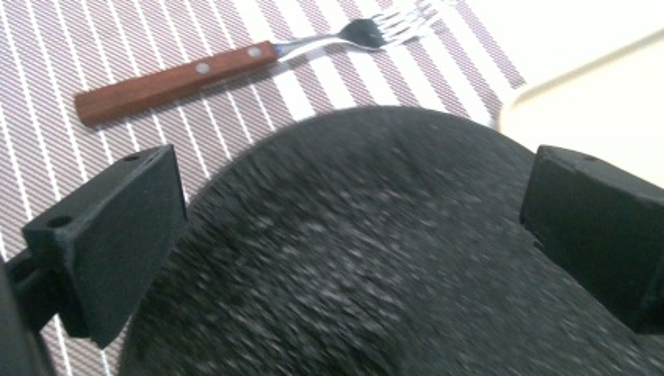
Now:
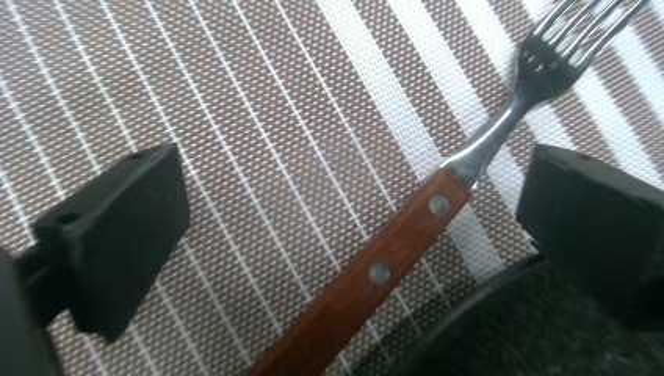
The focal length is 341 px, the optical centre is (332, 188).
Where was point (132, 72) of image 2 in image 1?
[114, 22]
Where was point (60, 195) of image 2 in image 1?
[53, 79]
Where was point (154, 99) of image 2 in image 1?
[124, 36]
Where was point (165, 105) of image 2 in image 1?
[130, 40]
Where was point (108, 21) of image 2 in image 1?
out of view
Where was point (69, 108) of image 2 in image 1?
[71, 36]
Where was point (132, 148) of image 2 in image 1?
[104, 59]
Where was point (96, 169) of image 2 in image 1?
[79, 68]
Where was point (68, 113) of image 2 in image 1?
[69, 38]
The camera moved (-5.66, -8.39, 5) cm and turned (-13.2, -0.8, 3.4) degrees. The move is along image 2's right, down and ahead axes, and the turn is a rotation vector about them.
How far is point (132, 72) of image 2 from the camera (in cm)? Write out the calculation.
Same point in image 1: (114, 22)
Lens distortion: small
Corrected for the turn = (114, 22) rotated by (13.2, 0.8, -3.4) degrees = (75, -71)
Parallax in y = -71 - 72 = -143 px
Pixels from centre = -71 - 188 = -259 px
Depth = (focal length * move down - pixels from centre * move ahead) / parallax = (341 * (-8.39) - (-259) * 5) / (-143) = (-2860.99 - (-1295)) / (-143) = -1565.99 / (-143) = 11.0 cm
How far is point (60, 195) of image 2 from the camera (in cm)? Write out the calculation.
Same point in image 1: (53, 79)
Lens distortion: small
Corrected for the turn = (53, 79) rotated by (13.2, 0.8, -3.4) degrees = (24, 5)
Parallax in y = 5 - 195 = -190 px
Pixels from centre = 5 - 188 = -183 px
Depth = (focal length * move down - pixels from centre * move ahead) / parallax = (341 * (-8.39) - (-183) * 5) / (-190) = (-2860.99 - (-915)) / (-190) = -1945.99 / (-190) = 10.2 cm
